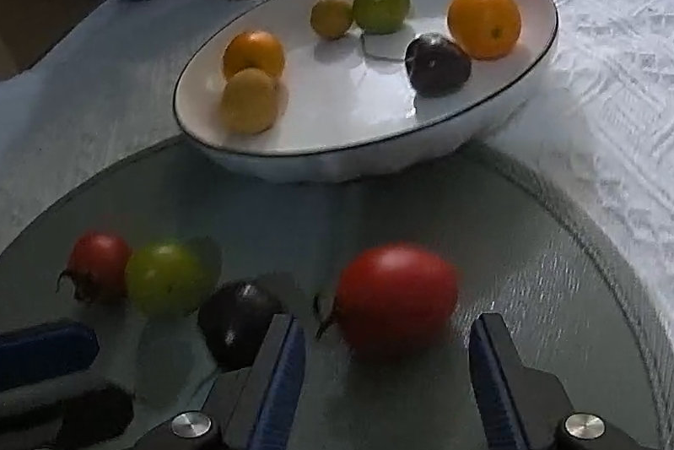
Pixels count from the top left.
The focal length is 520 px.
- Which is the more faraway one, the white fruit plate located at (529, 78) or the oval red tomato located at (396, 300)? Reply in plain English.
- Looking at the white fruit plate located at (529, 78) and the oval red tomato located at (396, 300), the one further back is the white fruit plate.
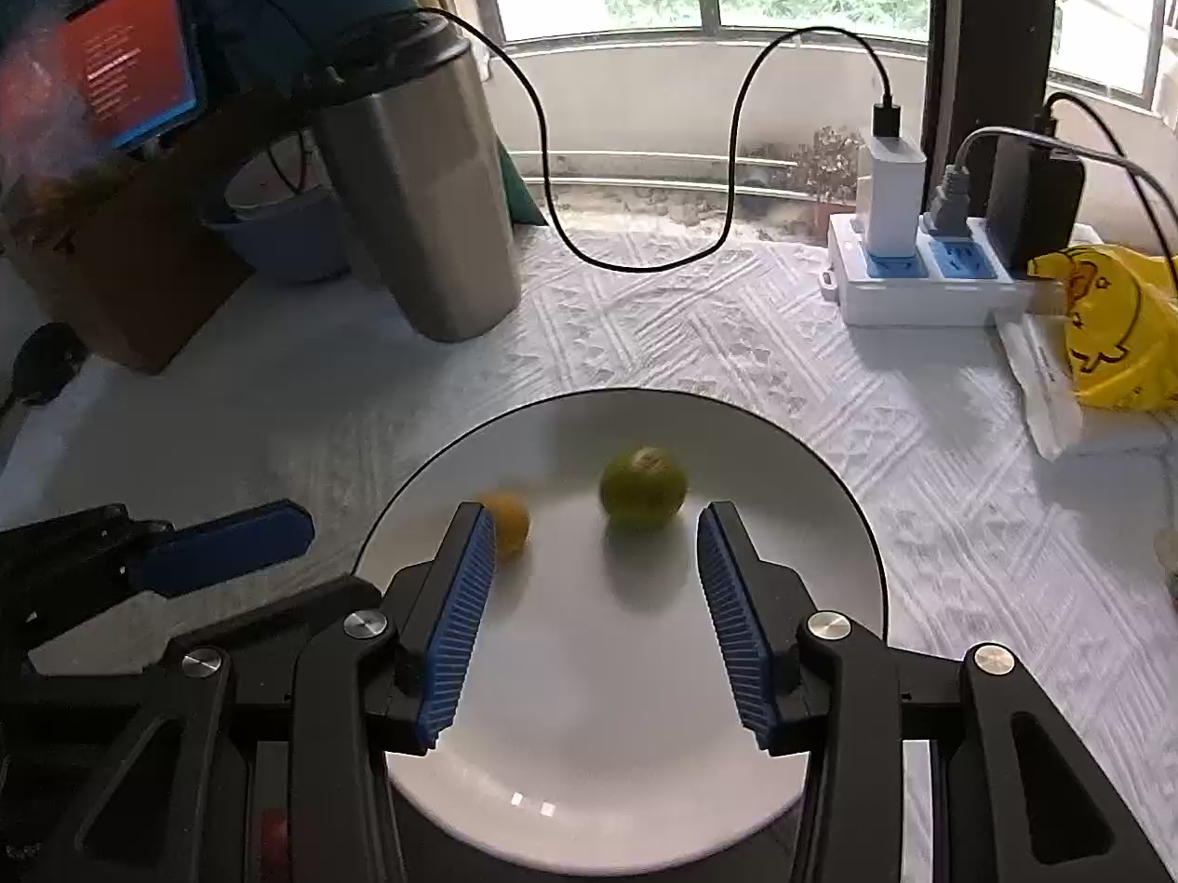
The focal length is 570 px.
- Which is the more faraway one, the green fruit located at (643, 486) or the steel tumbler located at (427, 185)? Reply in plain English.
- Looking at the green fruit located at (643, 486) and the steel tumbler located at (427, 185), the one further back is the steel tumbler.
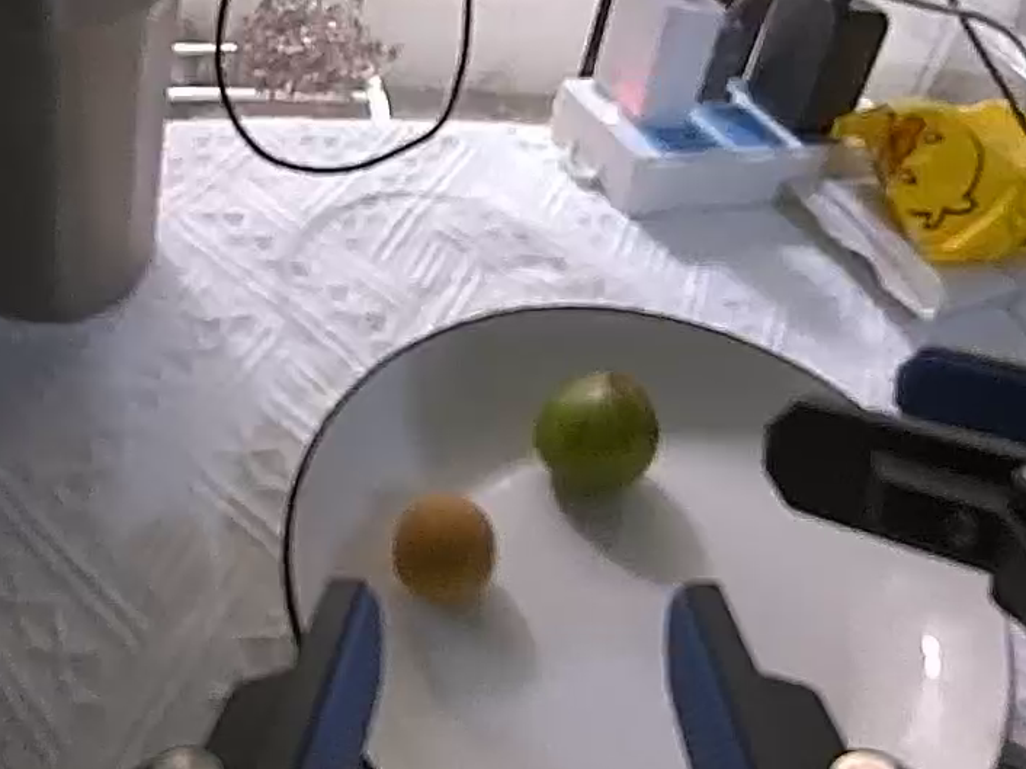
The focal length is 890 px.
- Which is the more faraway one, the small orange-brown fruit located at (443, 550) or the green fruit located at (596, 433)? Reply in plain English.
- Looking at the small orange-brown fruit located at (443, 550) and the green fruit located at (596, 433), the one further back is the green fruit.
